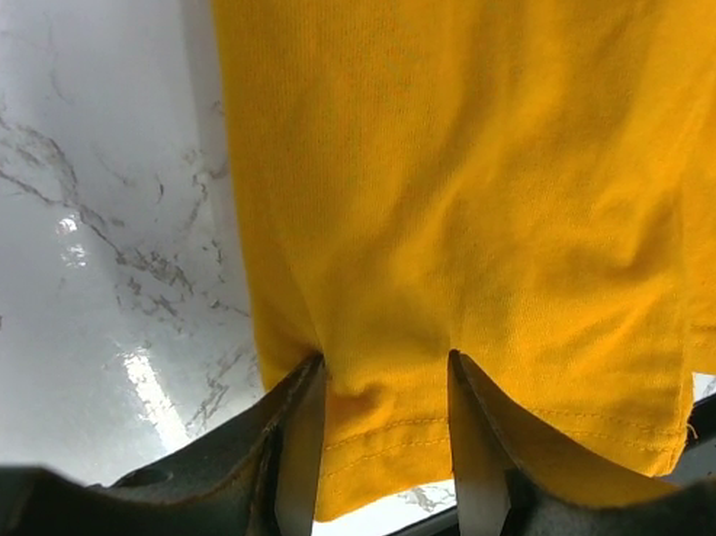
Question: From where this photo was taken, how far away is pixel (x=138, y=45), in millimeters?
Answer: 98 mm

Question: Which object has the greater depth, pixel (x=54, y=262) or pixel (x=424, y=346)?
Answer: pixel (x=424, y=346)

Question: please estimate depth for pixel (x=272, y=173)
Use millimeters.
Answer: 115 mm

